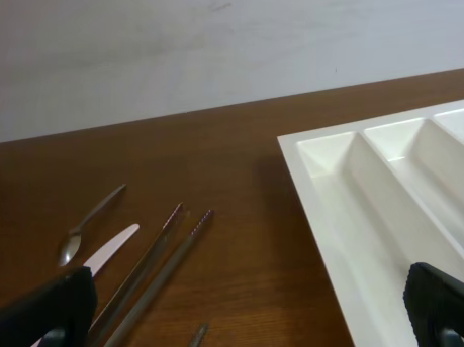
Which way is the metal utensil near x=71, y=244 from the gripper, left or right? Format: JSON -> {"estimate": "left"}
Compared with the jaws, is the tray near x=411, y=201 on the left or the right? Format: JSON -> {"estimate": "right"}
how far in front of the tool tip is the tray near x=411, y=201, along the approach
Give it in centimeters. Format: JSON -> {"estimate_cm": 17.1}
